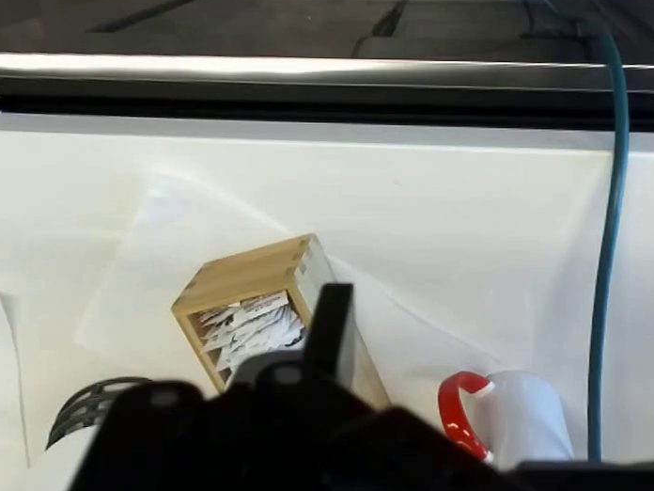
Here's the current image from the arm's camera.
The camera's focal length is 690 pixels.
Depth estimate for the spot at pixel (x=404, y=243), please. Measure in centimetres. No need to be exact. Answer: 48 cm
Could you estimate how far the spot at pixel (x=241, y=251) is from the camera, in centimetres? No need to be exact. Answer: 51 cm
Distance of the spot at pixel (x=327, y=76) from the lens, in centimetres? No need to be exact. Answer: 48 cm
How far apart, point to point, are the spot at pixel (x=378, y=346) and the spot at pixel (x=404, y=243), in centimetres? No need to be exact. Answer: 9 cm
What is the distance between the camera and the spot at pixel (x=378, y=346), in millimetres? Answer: 522 mm
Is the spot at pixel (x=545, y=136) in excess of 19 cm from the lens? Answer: yes
